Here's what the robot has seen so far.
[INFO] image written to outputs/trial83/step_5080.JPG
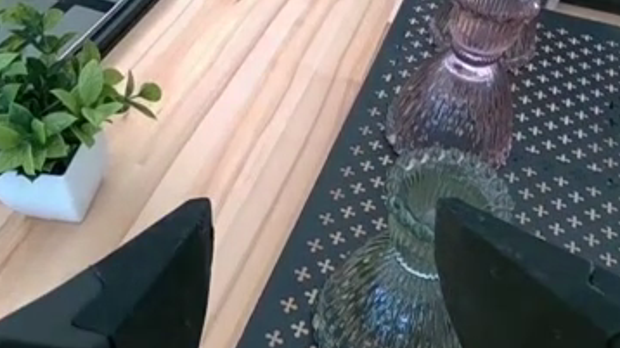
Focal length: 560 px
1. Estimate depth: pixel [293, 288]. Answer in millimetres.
Around 254 mm
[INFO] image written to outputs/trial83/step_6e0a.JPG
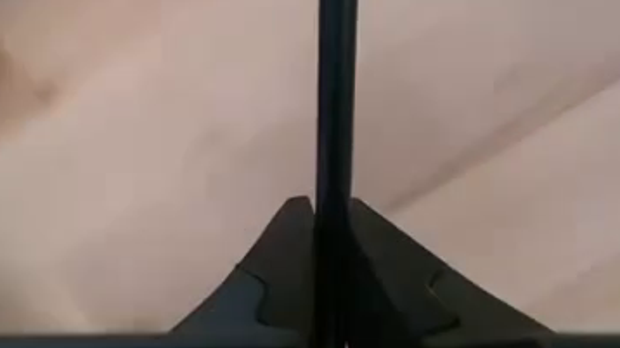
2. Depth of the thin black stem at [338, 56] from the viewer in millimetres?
Around 84 mm
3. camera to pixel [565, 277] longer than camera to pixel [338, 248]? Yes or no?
Yes
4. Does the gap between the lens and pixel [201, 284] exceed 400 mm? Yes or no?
No
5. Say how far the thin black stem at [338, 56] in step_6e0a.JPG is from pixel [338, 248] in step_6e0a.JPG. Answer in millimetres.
Around 32 mm
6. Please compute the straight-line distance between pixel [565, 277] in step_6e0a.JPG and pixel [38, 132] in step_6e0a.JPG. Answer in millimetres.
Around 179 mm
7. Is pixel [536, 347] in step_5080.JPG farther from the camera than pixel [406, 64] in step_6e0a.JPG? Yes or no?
No
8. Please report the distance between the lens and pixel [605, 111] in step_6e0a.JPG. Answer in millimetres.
Around 175 mm
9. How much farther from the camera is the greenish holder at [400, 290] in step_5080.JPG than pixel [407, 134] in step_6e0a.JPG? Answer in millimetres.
34 mm
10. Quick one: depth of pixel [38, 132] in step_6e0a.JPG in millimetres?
Around 183 mm
